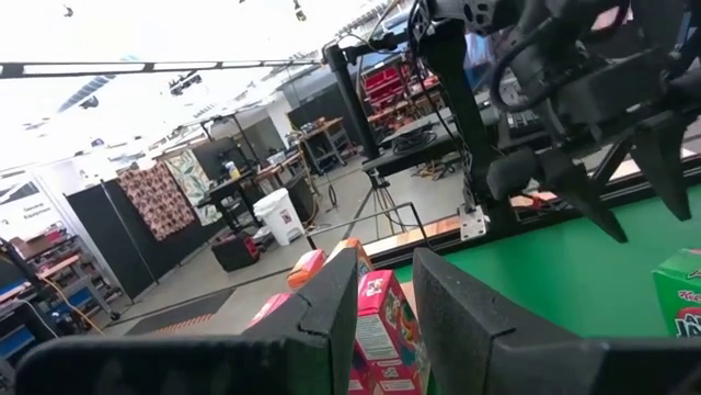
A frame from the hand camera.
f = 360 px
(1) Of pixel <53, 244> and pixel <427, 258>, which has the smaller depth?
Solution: pixel <427, 258>
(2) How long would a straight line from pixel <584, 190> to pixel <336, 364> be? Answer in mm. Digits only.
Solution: 297
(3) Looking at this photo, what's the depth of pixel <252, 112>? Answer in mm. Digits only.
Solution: 5700
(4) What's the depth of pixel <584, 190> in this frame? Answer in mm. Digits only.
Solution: 289
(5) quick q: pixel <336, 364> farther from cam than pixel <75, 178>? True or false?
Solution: false
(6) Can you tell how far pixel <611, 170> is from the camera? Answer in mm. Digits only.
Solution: 592
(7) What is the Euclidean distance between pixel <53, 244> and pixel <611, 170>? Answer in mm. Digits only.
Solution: 5945
